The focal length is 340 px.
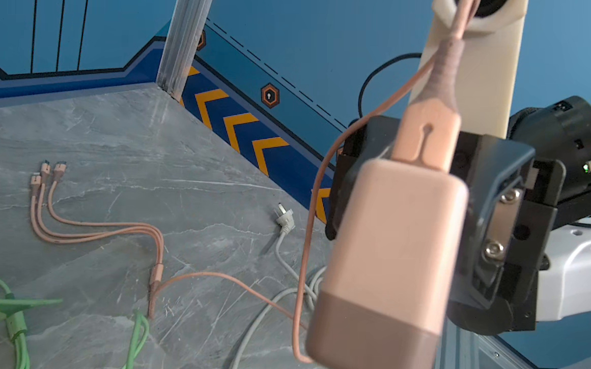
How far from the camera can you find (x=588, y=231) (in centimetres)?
23.6

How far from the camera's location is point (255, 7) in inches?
26.69

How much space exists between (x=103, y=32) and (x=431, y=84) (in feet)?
2.210

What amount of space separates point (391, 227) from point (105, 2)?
0.670 m

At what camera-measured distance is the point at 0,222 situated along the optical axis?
386 mm

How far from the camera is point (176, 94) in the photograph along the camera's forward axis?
2.657 ft

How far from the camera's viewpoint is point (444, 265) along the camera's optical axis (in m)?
0.070

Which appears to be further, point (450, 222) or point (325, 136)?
point (325, 136)

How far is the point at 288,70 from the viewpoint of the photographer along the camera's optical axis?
686 mm

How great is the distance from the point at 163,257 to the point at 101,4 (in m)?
0.409

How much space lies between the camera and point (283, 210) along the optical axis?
58.8cm

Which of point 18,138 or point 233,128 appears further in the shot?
point 233,128

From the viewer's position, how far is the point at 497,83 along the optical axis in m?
0.149

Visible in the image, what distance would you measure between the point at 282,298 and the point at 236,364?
12.7 cm

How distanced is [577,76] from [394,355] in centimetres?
61.6

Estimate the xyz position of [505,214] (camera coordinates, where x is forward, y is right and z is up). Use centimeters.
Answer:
(13.4, 8.7, -1.1)

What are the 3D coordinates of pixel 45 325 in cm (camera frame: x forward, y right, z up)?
(33.4, -23.1, -12.4)

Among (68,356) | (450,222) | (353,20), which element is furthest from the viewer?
(353,20)

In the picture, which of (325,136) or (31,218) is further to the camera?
(325,136)

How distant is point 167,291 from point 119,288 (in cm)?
5.0

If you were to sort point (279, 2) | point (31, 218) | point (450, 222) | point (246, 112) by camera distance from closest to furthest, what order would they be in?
point (450, 222)
point (31, 218)
point (279, 2)
point (246, 112)

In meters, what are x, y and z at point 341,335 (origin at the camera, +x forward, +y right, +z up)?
(0.070, 0.010, -0.030)

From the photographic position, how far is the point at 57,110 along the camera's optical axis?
1.803 ft
